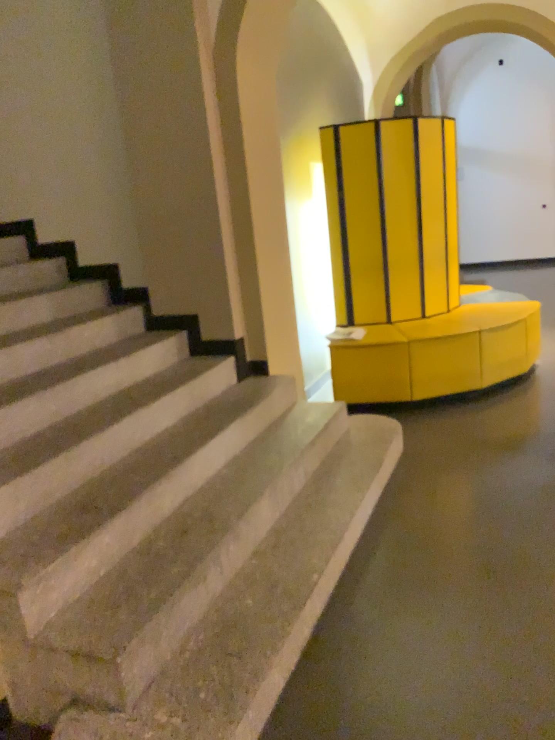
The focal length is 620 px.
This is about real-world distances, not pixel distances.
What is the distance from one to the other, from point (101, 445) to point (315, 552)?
95 cm

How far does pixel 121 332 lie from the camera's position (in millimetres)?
3562

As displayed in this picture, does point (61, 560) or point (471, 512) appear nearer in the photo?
point (61, 560)

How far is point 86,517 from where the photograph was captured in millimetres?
2107

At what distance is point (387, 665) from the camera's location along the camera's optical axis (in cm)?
192

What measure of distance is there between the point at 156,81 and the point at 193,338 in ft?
4.60

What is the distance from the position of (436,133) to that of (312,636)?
3664mm

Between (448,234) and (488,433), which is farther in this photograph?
(448,234)

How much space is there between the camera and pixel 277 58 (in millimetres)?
3986

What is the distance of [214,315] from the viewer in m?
3.60

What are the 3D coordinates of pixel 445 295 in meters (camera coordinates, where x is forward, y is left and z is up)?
(4.75, -1.29, 0.51)

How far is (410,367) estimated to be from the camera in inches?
163

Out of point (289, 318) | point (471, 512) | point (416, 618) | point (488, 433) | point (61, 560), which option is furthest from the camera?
point (289, 318)

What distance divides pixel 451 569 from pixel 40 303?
2469 mm

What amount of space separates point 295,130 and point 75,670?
3.77 meters

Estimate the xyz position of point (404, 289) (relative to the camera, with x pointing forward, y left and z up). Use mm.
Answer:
(4609, -952, 539)

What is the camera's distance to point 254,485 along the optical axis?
8.47ft

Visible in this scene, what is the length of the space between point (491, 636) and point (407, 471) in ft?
4.33

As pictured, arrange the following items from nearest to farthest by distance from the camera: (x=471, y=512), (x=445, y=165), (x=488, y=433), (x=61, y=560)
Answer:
(x=61, y=560)
(x=471, y=512)
(x=488, y=433)
(x=445, y=165)

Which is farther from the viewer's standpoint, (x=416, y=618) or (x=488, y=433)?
(x=488, y=433)

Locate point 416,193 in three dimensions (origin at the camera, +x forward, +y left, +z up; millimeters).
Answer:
(4520, -1018, 1222)

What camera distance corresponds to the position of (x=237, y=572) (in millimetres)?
2234

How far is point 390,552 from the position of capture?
2.53 m
